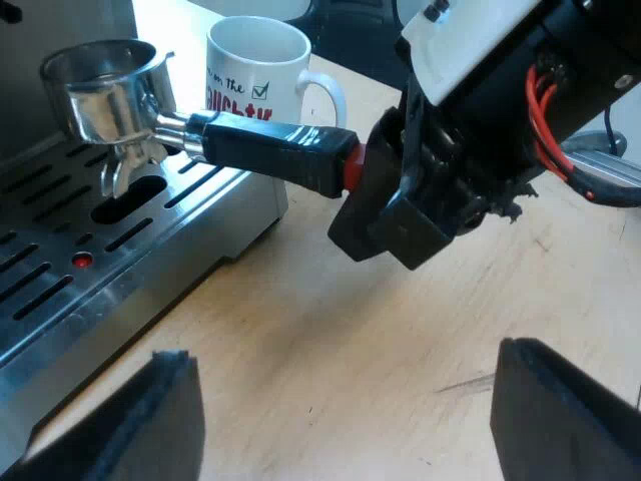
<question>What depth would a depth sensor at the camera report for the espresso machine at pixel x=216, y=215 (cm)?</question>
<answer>~38.4 centimetres</answer>
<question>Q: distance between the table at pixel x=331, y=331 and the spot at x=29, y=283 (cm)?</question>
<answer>~18.1 centimetres</answer>
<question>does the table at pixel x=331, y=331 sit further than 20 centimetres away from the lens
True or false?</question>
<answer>true</answer>
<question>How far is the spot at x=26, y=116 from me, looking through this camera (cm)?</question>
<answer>~37.6 centimetres</answer>
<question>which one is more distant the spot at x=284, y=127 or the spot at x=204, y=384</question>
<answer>the spot at x=204, y=384</answer>
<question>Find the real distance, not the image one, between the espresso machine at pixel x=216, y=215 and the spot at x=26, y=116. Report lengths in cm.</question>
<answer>~13.0 centimetres</answer>
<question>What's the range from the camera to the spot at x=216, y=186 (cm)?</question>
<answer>~39.6 centimetres</answer>
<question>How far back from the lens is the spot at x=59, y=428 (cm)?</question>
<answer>~32.2 centimetres</answer>
